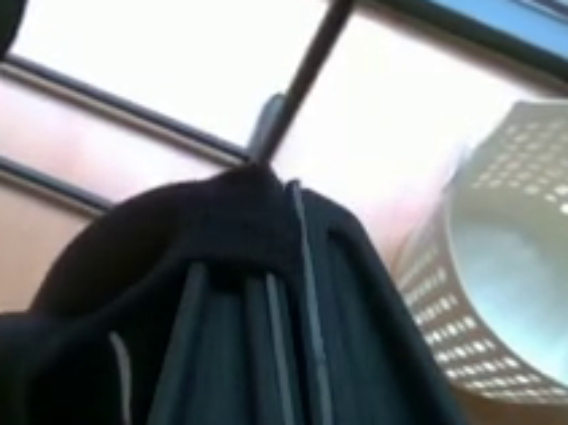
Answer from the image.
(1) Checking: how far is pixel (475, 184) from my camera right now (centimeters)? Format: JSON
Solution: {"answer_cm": 138.0}
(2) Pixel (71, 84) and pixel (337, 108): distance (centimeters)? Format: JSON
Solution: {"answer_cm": 44.2}
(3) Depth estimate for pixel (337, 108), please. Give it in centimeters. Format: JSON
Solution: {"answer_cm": 148.6}
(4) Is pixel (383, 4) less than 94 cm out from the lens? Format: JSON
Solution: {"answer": false}
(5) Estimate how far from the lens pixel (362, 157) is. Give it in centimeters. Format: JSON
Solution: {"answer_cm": 146.8}
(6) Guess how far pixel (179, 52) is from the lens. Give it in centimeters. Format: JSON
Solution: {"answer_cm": 145.8}
